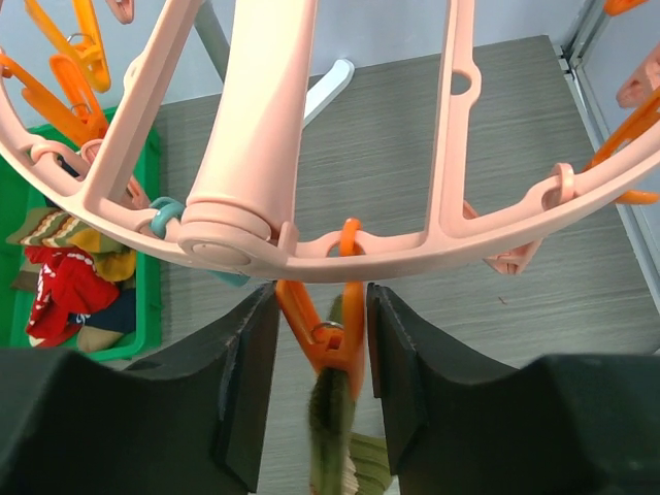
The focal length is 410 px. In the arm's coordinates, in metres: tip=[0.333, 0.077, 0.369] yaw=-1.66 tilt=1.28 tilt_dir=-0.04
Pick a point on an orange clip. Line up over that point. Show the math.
Orange clip: pixel (328, 345)
Where the gripper would land: (324, 295)
Gap right in the picture ≈ 0.003 m
Gap up in the picture ≈ -0.019 m
Picture right, in the arm's axes = (cos(yaw), sin(yaw)) = (cos(-1.66), sin(-1.66)) = (-0.089, -0.996)
Picture up, in the arm's axes = (-sin(yaw), cos(yaw)) = (0.996, -0.089)
Move = gap right × picture right + gap up × picture up = 0.003 × (-0.089, -0.996) + (-0.019) × (0.996, -0.089) = (-0.019, -0.001) m
Goal = tip + move = (0.333, 0.077) + (-0.019, -0.001) = (0.314, 0.076) m
Distance to move = √((-0.019)² + (-0.001)²) = 0.019 m
Already lined up (within 0.02 m)? 0.019 < 0.02, so yes
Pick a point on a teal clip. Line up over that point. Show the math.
Teal clip: pixel (168, 206)
Where the gripper would land: (324, 295)
Gap right in the picture ≈ -0.044 m
Gap up in the picture ≈ 0.019 m
Picture right, in the arm's axes = (cos(yaw), sin(yaw)) = (cos(-1.66), sin(-1.66)) = (-0.089, -0.996)
Picture up, in the arm's axes = (-sin(yaw), cos(yaw)) = (0.996, -0.089)
Move = gap right × picture right + gap up × picture up = -0.044 × (-0.089, -0.996) + 0.019 × (0.996, -0.089) = (0.023, 0.042) m
Goal = tip + move = (0.333, 0.077) + (0.023, 0.042) = (0.356, 0.119) m
Distance to move = √(0.023² + 0.042²) = 0.048 m
Already lined up (within 0.02 m)? 0.048 ≥ 0.02, so no
